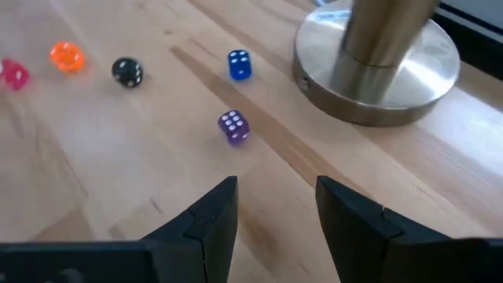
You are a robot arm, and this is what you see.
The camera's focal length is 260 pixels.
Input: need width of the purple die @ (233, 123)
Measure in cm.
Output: 1.3 centimetres
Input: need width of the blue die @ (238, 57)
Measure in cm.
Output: 1.4 centimetres
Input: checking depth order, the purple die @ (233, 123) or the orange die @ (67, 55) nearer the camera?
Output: The purple die
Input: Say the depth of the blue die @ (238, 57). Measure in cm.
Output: 16.3 centimetres
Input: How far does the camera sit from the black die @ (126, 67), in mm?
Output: 162 millimetres
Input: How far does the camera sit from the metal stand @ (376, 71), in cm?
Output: 15.0 centimetres
